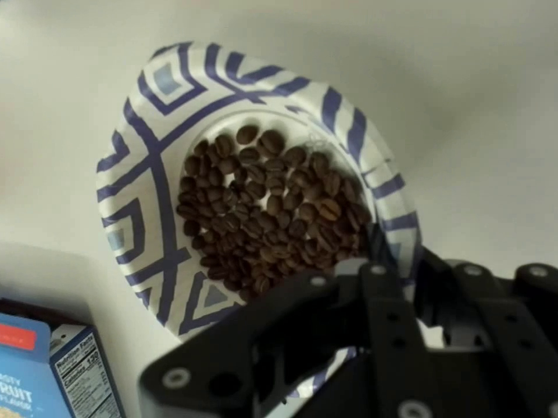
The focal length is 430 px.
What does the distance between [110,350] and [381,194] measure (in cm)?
29.1

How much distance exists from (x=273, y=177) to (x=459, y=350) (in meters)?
0.116

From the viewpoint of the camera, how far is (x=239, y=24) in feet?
0.633

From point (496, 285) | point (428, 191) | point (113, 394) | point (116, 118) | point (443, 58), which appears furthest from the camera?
point (113, 394)

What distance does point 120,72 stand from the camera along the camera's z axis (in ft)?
0.746

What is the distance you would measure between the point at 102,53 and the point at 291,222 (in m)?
0.134

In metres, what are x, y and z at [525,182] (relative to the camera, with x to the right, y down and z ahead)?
(0.104, -0.011, 0.174)

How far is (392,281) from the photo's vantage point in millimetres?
119

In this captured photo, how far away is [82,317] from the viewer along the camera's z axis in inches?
13.17

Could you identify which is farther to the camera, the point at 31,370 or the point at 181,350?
the point at 31,370

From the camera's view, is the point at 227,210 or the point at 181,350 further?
the point at 227,210

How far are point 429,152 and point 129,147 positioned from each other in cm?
12.8

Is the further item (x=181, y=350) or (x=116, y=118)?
(x=116, y=118)

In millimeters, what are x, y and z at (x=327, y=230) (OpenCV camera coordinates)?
(22, 10, 187)

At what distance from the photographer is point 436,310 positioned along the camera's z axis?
11.4 centimetres

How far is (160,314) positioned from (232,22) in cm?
13.9

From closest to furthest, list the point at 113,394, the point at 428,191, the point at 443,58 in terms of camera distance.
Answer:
the point at 443,58
the point at 428,191
the point at 113,394

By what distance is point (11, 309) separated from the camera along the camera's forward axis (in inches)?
13.20

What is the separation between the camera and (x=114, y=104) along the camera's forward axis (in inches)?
9.36

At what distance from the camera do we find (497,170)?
17.7 centimetres

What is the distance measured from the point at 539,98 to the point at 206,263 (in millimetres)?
164

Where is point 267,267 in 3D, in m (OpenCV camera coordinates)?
(-0.006, 0.028, 0.206)

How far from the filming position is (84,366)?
12.97 inches
